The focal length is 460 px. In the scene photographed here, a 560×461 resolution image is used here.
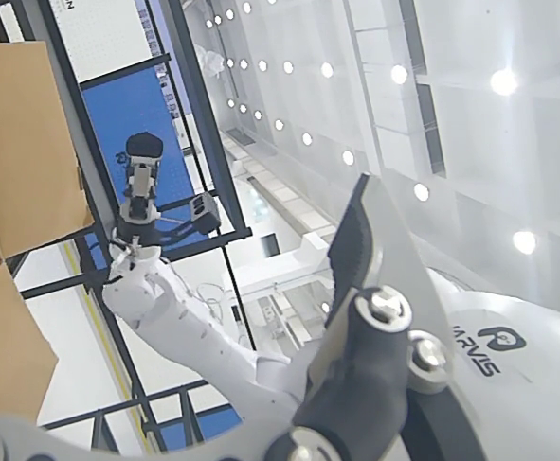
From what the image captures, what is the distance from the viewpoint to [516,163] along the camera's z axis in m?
5.03

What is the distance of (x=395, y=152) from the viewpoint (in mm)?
6092

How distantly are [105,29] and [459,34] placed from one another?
11.960ft

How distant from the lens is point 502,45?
460.8 centimetres

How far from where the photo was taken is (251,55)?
696.7cm

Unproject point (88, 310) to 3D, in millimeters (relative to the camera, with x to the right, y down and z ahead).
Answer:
(-1374, 617, 3236)

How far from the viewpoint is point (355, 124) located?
625.7cm

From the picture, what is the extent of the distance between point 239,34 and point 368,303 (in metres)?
7.37

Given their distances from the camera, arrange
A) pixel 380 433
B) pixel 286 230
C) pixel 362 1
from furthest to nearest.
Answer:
pixel 286 230
pixel 362 1
pixel 380 433

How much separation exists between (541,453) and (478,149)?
5305 millimetres

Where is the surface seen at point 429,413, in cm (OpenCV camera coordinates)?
(2.4, 3.1, 9.2)

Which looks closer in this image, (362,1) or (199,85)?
(199,85)

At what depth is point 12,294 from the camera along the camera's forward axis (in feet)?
1.32

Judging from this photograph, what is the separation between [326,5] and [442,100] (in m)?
1.88

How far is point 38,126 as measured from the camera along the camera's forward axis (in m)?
0.45

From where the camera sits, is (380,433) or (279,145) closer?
(380,433)

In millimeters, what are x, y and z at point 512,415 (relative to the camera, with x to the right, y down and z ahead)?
(167, 134, 411)

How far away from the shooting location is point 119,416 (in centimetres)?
326.0

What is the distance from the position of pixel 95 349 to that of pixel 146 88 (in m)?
1.85

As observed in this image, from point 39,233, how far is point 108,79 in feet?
8.61

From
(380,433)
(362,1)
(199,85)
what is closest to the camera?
(380,433)

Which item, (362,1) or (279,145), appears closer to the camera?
(362,1)

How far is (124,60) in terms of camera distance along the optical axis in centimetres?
273.7
